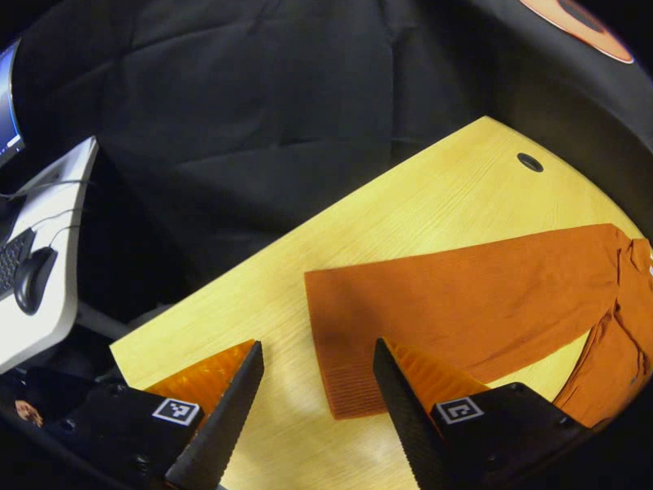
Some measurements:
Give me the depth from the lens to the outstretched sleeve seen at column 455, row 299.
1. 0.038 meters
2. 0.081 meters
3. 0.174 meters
3. 0.174 meters
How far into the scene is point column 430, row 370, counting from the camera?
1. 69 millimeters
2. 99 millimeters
2. 99 millimeters
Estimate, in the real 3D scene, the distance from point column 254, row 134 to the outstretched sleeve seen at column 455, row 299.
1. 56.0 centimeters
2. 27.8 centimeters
1. 56.0 centimeters
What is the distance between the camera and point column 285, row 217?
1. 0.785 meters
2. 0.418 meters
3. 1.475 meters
1. 0.785 meters
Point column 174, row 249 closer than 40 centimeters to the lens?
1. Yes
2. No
2. No
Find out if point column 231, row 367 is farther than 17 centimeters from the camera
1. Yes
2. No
2. No
